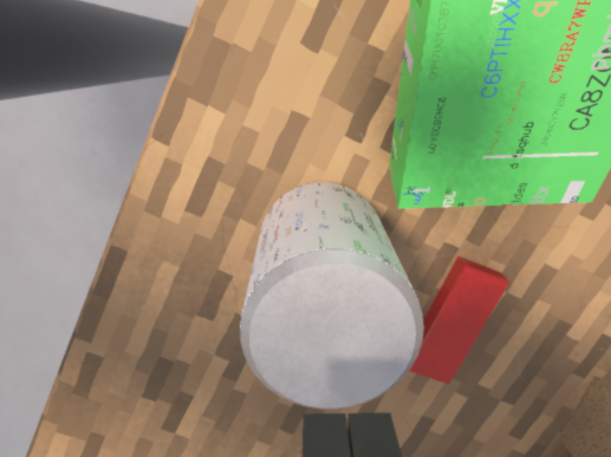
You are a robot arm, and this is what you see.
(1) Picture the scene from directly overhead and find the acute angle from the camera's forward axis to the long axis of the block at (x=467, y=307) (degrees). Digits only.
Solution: 24
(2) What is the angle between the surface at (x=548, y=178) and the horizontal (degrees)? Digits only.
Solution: 26
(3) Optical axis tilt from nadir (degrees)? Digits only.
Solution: 20
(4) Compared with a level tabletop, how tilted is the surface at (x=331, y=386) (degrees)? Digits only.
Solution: 0
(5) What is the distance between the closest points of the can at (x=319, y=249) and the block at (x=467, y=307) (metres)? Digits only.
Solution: 0.046
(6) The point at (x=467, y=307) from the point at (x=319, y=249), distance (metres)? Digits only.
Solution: 0.150
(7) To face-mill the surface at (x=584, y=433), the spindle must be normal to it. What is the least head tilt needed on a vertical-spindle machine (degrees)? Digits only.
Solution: 90
